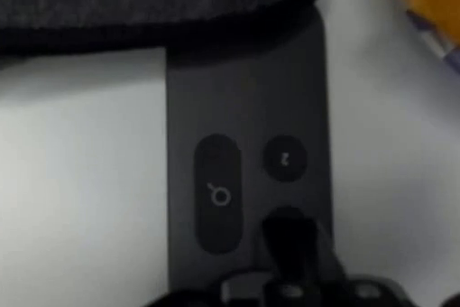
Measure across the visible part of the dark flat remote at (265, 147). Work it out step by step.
Actual size: about 4.6 cm
Edge pixels: (167, 152), (329, 145)
Size in the image = sqrt((329 - 167)^2 + (152 - 145)^2) = 162 px
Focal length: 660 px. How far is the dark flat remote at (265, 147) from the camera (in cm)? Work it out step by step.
Distance = focal length * actual size / size in the image = 660 * 4.6 / 162 = 18.7 cm
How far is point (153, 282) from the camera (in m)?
0.179
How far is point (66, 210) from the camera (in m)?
0.177
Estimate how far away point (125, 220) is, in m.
0.179
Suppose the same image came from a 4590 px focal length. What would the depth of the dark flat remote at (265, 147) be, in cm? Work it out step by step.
Distance = focal length * actual size / size in the image = 4590 * 4.6 / 162 = 130.3 cm
